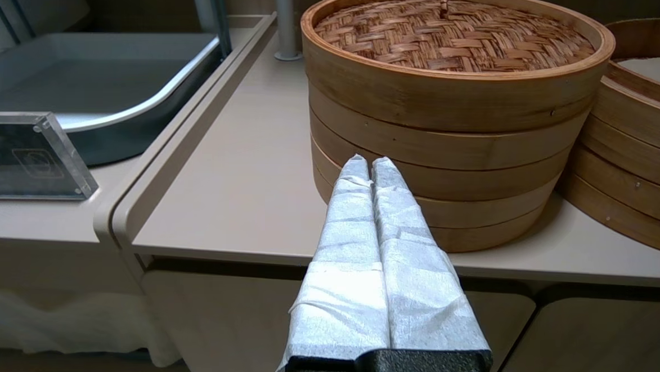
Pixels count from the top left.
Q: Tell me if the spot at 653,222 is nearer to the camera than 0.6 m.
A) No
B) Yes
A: B) Yes
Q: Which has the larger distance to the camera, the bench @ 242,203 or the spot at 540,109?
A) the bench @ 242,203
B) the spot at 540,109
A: A) the bench @ 242,203
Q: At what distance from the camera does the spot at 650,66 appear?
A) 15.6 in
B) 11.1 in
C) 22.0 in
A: A) 15.6 in
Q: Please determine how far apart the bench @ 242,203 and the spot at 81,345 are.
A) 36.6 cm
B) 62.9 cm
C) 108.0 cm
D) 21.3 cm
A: B) 62.9 cm
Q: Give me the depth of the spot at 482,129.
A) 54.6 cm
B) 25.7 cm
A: B) 25.7 cm
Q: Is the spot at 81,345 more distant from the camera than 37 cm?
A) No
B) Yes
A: B) Yes
